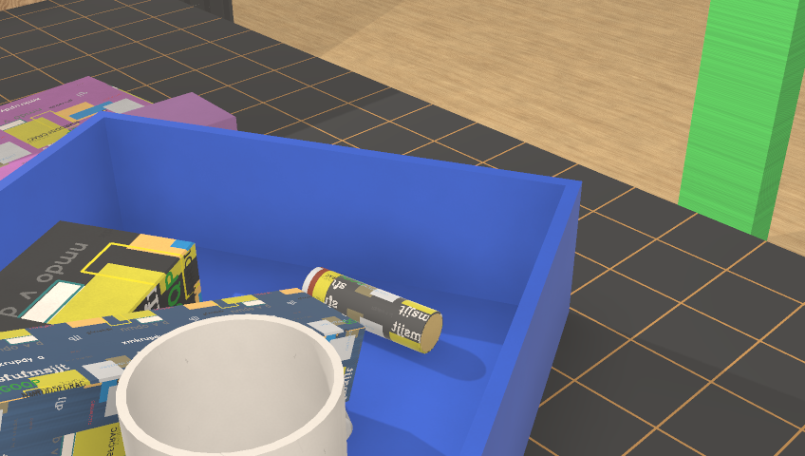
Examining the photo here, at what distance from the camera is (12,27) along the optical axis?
2.852 ft

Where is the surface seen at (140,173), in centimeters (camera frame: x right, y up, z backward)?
(-14.3, 3.0, -53.8)

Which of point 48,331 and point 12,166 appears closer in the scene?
point 48,331

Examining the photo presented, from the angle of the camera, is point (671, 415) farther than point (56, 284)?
Yes

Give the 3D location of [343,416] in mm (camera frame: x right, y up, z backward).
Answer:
(-18, -58, -307)

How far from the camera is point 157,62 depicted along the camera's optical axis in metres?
0.797

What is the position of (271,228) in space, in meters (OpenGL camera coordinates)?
(-0.070, 0.000, -0.528)

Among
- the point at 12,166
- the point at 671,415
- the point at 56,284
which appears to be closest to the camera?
the point at 56,284

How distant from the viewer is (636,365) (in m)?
0.465

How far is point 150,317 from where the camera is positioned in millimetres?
370

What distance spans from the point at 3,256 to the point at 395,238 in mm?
189

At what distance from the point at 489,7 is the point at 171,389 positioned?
2.971m

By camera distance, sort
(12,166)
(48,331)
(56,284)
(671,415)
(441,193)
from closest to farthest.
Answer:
1. (48,331)
2. (56,284)
3. (671,415)
4. (441,193)
5. (12,166)

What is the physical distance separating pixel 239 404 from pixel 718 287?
0.283 metres

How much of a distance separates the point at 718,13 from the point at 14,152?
1.299 metres

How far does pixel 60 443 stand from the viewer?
0.313m

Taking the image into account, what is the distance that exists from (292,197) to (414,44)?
2441 millimetres

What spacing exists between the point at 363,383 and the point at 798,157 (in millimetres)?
2050

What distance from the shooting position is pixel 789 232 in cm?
198.2

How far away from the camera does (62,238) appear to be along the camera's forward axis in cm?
42.5

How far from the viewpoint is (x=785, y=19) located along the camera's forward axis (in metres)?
1.532

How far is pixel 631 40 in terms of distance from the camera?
2918 millimetres

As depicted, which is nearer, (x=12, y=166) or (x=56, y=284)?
(x=56, y=284)
